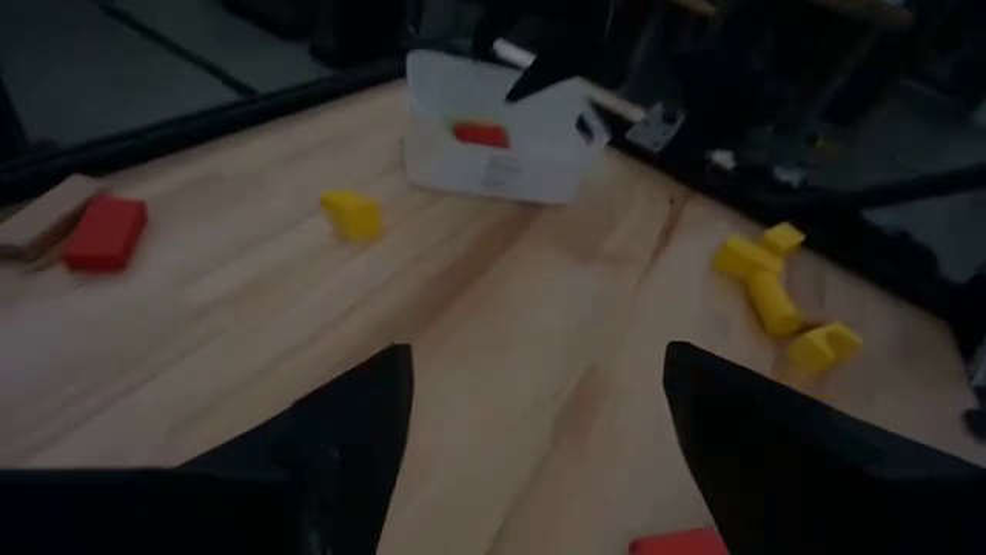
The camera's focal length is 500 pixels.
Input: How far should the hand move laterally to line up with the red block at 100,244 (mm)?
Output: 266 millimeters to the left.
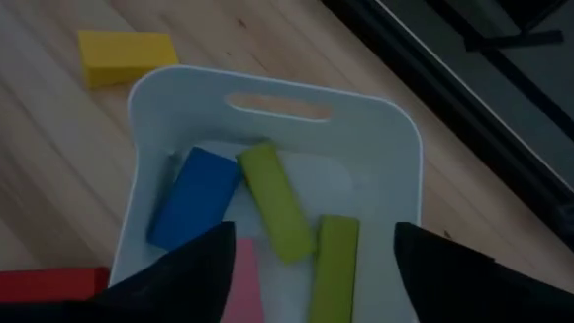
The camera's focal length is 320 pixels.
Input: How far should the hand move laterally to line up with the red block at 53,285 (mm)?
Output: 144 millimeters to the left.
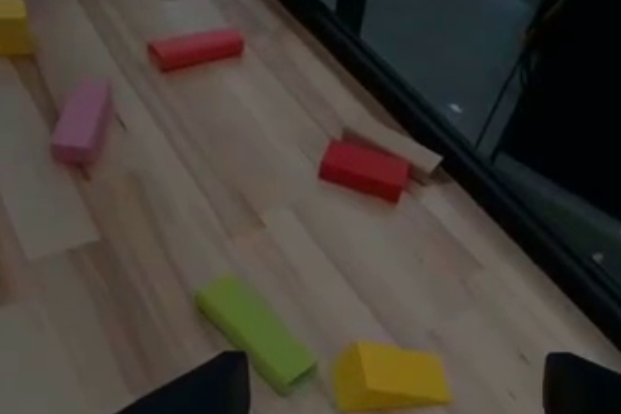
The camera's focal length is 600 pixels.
Input: How far should the hand move laterally to line up with the small green block at 232,305 (mm)?
Output: 72 millimeters to the left.
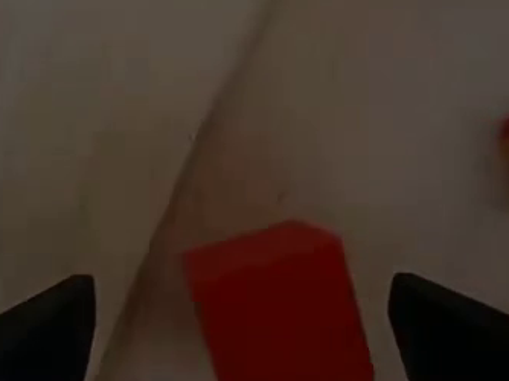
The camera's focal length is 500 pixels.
Input: How far should the hand move laterally to line up with the small red cube at 270,287 (mm)?
Output: 3 millimeters to the right.
